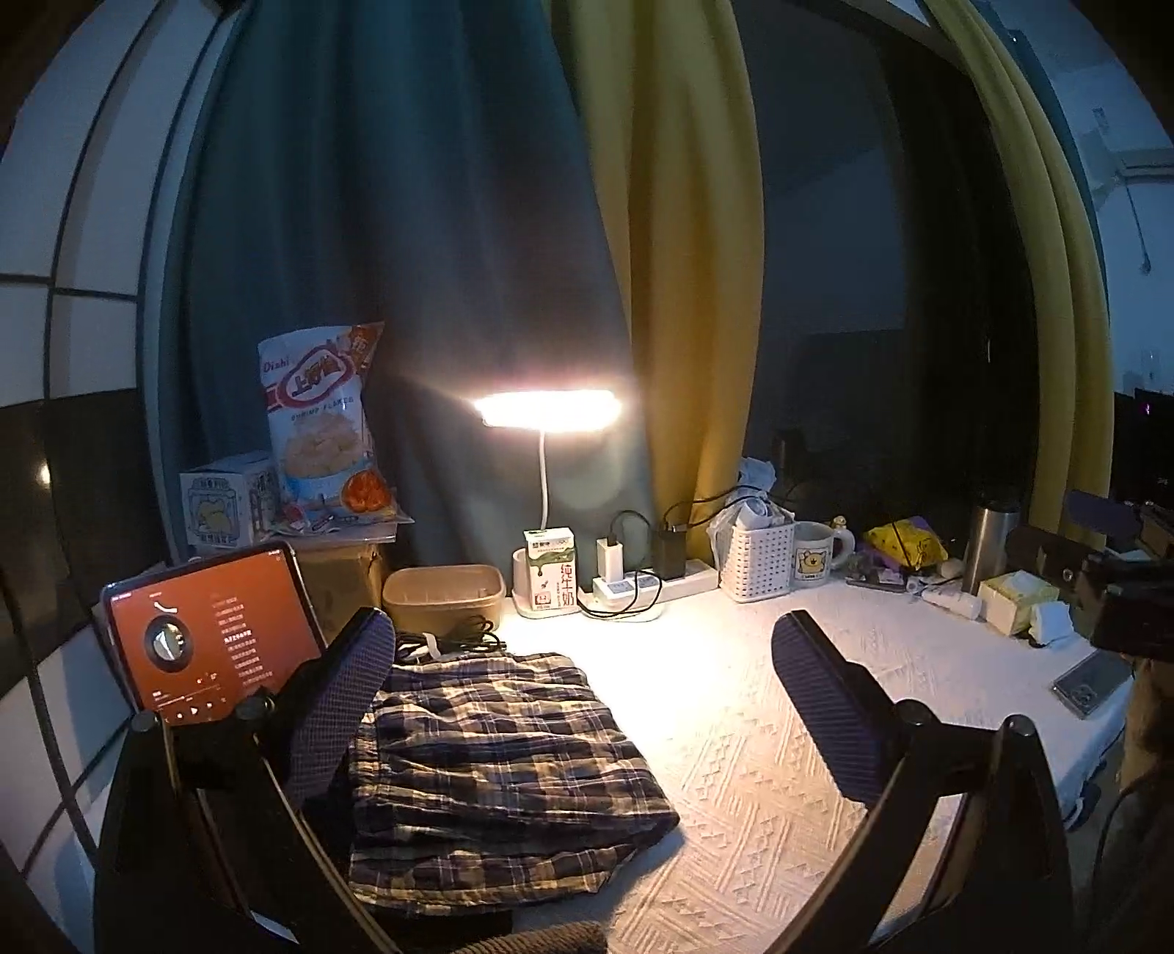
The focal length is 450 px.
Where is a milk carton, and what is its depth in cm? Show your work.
Position in the image: (551, 580)
Edge pixels: (529, 572), (575, 568)
Size in the image = √((575 − 529)² + (572 − 568)²) = 46 px
True size ≈ 6.4 cm
Depth = focal length × true size / size in the image = 450 × 6.4 / 46 = 62.6 cm
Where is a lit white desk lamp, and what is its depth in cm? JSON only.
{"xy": [547, 412], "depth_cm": 51.8}
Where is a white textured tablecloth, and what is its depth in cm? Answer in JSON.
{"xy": [734, 771], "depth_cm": 32.3}
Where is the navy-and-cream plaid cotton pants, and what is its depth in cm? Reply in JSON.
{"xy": [485, 764], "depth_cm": 29.1}
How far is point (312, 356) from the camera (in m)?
0.529
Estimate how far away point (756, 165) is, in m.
0.470
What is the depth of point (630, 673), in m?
0.486
